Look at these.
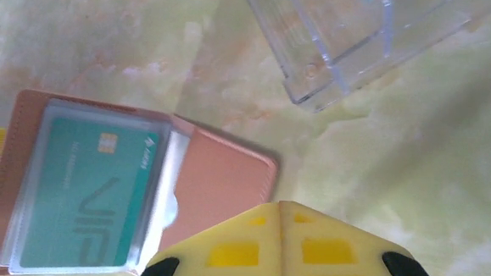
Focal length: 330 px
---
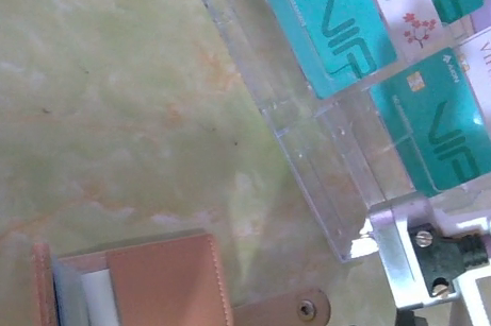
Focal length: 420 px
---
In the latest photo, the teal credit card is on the right.
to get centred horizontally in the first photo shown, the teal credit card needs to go right.
